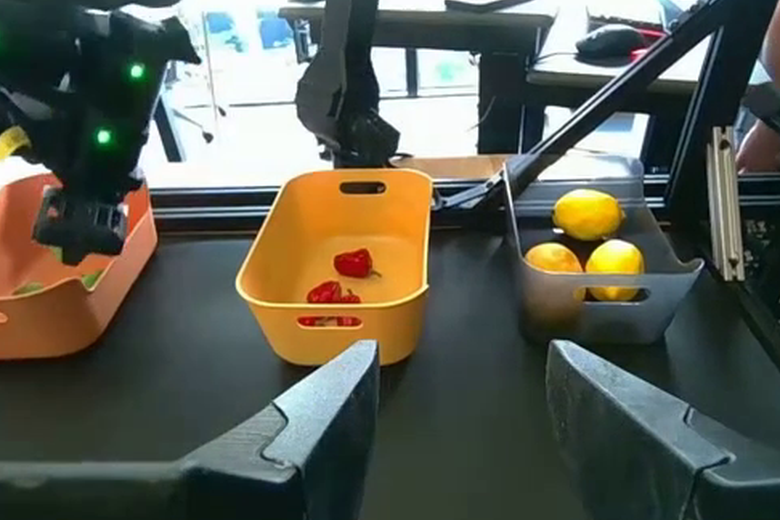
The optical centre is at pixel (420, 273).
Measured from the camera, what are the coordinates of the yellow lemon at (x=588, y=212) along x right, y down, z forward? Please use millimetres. (162, -59, 502)
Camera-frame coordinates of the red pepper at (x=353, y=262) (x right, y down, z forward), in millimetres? (-63, -10, 491)
